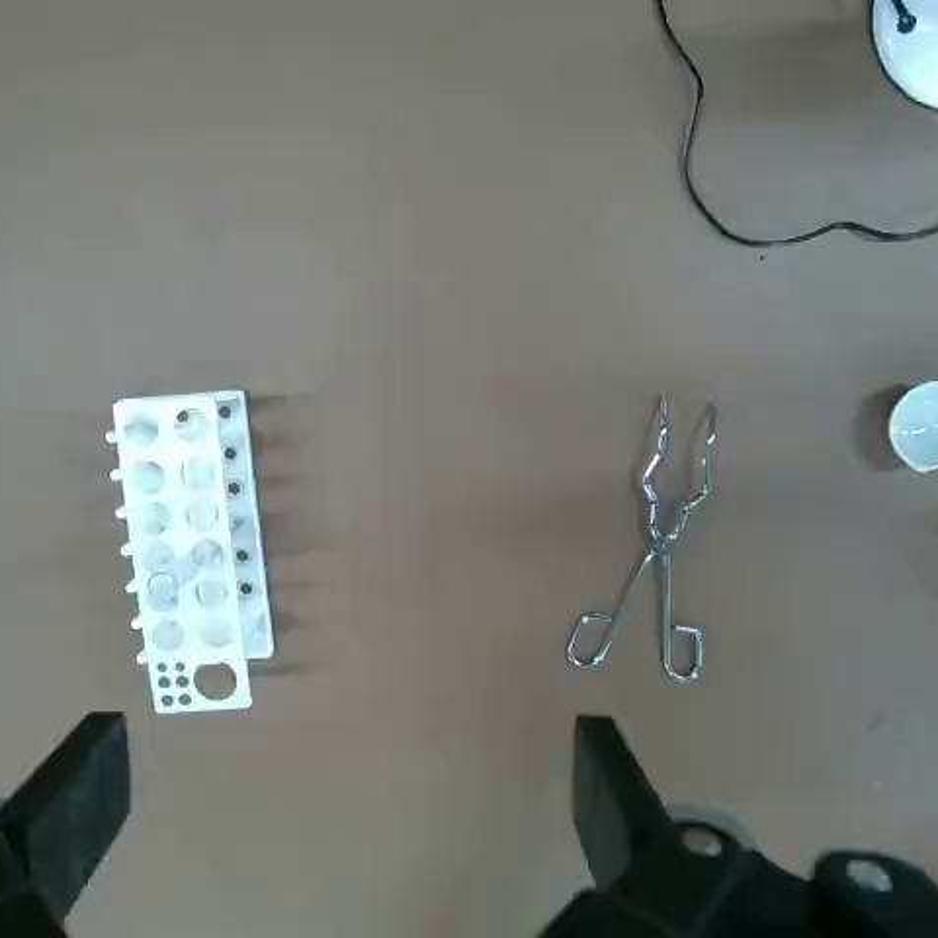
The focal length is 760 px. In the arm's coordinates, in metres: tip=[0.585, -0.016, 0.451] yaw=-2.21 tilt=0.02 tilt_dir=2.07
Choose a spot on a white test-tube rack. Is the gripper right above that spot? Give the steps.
White test-tube rack: pixel (188, 552)
Going straight down, the gripper lands at: (399, 462)
Error right in the picture ~ -0.143 m
Error up in the picture ~ -0.050 m
Picture right, in the arm's axes = (cos(yaw), sin(yaw)) = (cos(-2.21), sin(-2.21)) = (-0.597, -0.803)
Picture up, in the arm's axes = (-sin(yaw), cos(yaw)) = (0.803, -0.597)
Move = error right * picture right + error up * picture up = -0.143 * (-0.597, -0.803) + (-0.050) * (0.803, -0.597) = (0.045, 0.145) m
New position = tip + move = (0.585, -0.016) + (0.045, 0.145) = (0.630, 0.129) m
Distance to move = sqrt(0.045**2 + 0.145**2) = 0.152 m
Lined up (within 0.02 m)? 0.152 >= 0.02, so no
